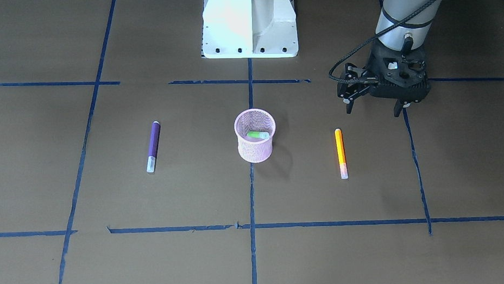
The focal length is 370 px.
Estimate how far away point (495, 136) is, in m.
0.965
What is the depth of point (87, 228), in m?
0.817
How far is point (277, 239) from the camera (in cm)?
82.1
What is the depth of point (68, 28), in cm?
104.4
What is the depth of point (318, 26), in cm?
108.8
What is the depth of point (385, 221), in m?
0.853
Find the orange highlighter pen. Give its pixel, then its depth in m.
(342, 156), 0.914 m
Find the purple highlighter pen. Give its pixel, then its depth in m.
(155, 129), 0.917 m
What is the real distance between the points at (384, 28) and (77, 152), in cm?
73.4
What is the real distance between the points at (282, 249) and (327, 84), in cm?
46.9
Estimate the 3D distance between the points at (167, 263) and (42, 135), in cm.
45.3
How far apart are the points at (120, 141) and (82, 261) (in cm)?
29.3
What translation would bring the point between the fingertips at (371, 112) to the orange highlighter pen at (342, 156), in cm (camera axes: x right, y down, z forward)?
-2.5, 7.3, 18.6
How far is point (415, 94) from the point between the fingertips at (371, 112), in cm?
18.2
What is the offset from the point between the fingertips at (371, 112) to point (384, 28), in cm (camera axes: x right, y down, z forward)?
-2.6, -8.9, -18.1
